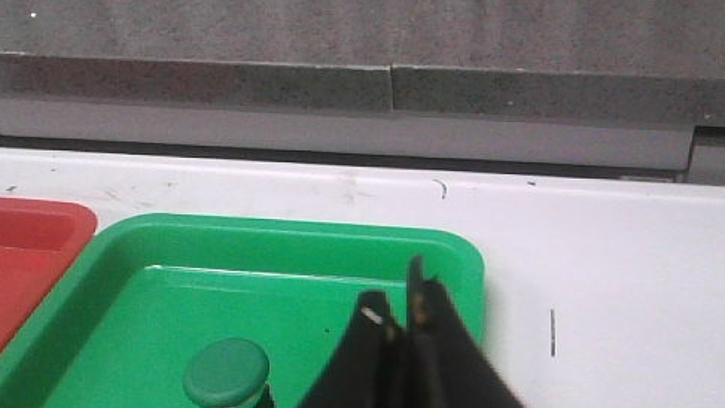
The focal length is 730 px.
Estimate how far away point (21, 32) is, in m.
0.64
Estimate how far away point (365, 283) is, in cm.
47.9
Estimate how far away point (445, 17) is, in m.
0.63
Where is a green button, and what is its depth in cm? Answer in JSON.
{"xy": [227, 373], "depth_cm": 32.3}
